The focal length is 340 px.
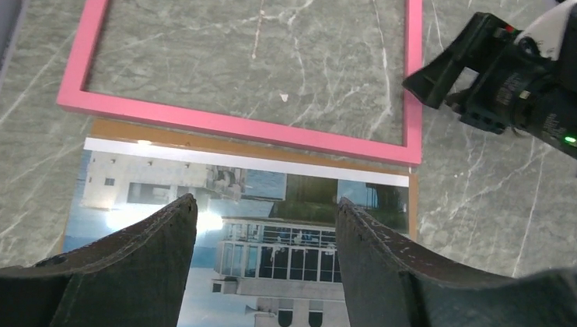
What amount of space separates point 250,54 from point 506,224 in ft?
1.376

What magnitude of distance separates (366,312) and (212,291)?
30.2 cm

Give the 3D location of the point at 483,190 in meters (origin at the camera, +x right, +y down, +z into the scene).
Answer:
(0.270, 0.037, 0.470)

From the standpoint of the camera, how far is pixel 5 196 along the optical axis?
343mm

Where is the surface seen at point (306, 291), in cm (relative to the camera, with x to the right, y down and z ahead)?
(2.1, 14.6, 38.4)

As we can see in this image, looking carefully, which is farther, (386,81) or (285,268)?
(386,81)

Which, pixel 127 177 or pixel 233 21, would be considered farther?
pixel 233 21

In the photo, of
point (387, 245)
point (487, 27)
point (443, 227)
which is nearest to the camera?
point (387, 245)

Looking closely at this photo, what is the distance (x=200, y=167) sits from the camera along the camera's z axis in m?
0.391

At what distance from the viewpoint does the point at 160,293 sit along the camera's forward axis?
0.334ft

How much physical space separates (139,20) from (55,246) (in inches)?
11.19

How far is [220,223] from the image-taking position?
38.1 centimetres

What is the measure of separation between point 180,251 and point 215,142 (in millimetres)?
290

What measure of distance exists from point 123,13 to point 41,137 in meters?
0.181

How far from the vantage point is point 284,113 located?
43.2 centimetres

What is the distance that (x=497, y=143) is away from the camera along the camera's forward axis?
49.3 cm

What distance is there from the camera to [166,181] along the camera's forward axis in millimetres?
379

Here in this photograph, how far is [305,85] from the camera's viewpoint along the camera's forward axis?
448 mm

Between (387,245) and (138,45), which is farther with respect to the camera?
(138,45)

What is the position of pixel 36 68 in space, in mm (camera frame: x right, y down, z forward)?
(-293, -111, 379)

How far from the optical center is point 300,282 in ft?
1.263

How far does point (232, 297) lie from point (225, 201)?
106 mm

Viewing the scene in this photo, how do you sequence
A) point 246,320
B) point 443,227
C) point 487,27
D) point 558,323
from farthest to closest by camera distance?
point 443,227 > point 246,320 > point 487,27 > point 558,323
